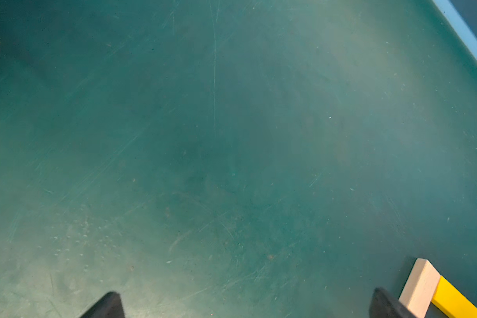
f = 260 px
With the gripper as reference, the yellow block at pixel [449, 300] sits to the right.
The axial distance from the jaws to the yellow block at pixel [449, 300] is 5.3 in.
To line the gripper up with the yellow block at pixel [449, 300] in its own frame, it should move 9.6 in to the right and 8.8 in down.
